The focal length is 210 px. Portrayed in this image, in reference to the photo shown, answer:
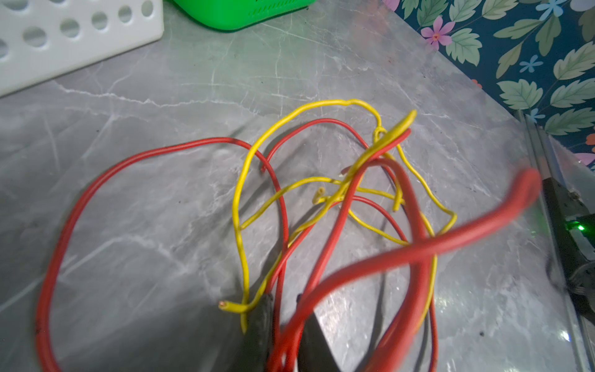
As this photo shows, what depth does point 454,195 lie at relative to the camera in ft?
0.704

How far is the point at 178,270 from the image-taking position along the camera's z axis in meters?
0.098

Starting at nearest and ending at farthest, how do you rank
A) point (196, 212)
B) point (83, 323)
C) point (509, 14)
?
point (83, 323) < point (196, 212) < point (509, 14)

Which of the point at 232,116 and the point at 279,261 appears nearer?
the point at 279,261

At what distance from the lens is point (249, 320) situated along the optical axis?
0.323 ft

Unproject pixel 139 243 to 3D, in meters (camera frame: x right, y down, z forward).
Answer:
(-0.069, 0.025, 0.097)

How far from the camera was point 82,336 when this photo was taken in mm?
78

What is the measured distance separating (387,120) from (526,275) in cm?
19.3

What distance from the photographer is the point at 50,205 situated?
91 millimetres

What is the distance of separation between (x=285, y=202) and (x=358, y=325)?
0.078 metres

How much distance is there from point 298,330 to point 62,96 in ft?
0.535

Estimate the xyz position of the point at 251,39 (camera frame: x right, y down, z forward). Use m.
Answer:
(-0.035, -0.134, 0.201)

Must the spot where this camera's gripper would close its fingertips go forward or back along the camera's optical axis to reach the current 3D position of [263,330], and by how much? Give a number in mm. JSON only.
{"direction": "back", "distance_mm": 26}

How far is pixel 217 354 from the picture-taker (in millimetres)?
90

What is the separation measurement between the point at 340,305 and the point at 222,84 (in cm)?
16.5

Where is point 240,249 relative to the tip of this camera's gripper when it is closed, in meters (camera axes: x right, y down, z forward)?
(-0.025, -0.020, 0.014)

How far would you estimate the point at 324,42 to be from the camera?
0.253 meters

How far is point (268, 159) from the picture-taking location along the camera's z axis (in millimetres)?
143

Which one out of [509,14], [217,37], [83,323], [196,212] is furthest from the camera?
[509,14]

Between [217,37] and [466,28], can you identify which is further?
[466,28]

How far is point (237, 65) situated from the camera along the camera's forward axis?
17.7cm

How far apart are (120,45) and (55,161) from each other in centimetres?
7.9

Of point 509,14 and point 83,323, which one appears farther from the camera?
point 509,14

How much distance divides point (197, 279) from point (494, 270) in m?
0.245

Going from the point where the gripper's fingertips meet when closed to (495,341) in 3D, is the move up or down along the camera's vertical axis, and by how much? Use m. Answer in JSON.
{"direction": "down", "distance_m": 0.054}

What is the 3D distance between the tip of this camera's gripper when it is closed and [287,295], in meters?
0.016

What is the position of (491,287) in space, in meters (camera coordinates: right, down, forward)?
(0.171, 0.079, 0.174)
